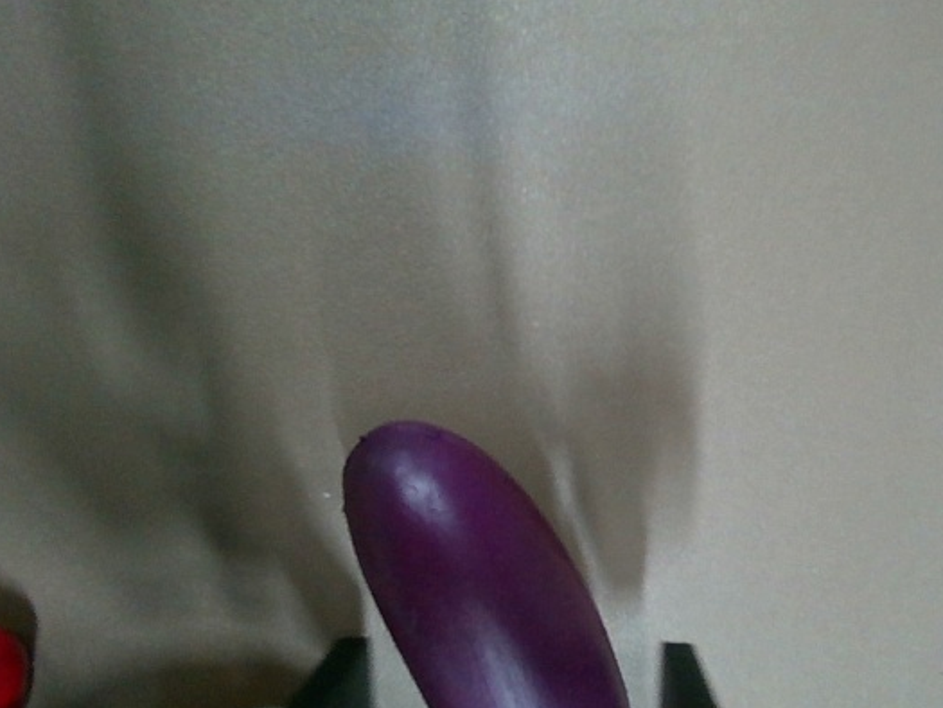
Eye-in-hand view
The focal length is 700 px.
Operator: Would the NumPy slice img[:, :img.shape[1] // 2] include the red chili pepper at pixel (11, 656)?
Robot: yes
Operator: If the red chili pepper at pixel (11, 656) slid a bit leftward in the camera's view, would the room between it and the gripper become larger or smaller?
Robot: larger
